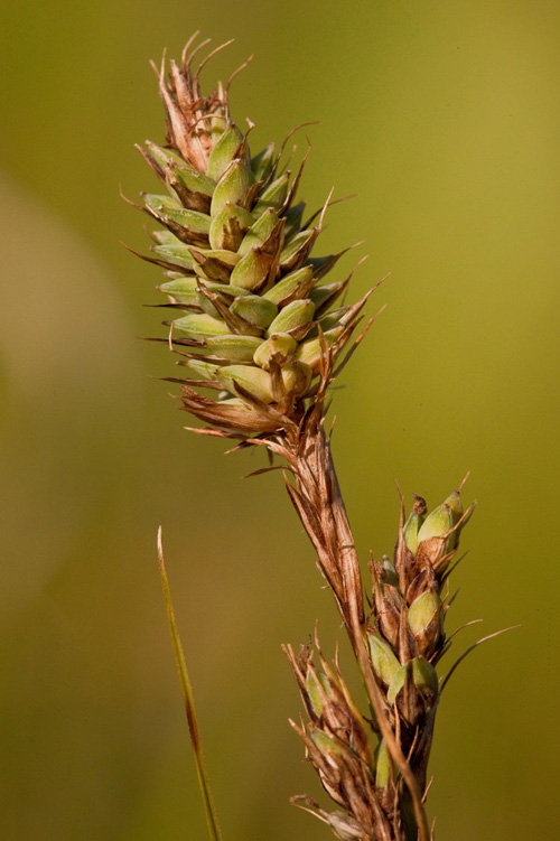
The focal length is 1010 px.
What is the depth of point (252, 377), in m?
0.053
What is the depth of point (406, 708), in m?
0.051
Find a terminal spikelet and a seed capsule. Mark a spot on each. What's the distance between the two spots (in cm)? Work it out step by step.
Terminal spikelet: pixel (239, 264), depth ≈ 5.3 cm
Seed capsule: pixel (232, 186), depth ≈ 5.3 cm
Gap across the image ≈ 0.4 cm
Depth gap = 5.3 − 5.3 = 0.0 cm
Straight-line distance = √(gap across the image² + depth gap²) = √(0.4² + 0.0²) = 0.4 cm
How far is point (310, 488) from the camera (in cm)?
5.4
